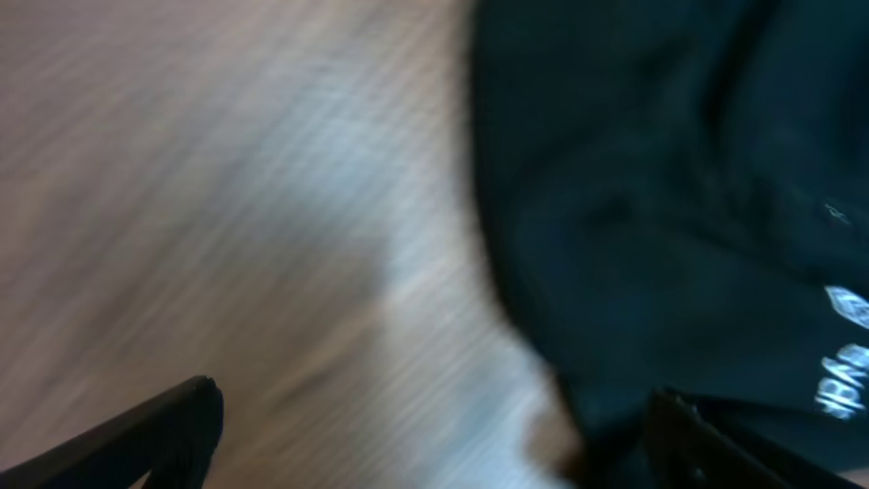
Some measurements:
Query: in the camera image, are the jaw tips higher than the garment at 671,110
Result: No.
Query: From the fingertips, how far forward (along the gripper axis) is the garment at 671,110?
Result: About 0.153 m.
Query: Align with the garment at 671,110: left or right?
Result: Right.
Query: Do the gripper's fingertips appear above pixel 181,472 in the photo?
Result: Yes.
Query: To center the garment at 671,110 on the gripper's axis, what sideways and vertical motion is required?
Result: Right: 0.116 m; up: 0.037 m.
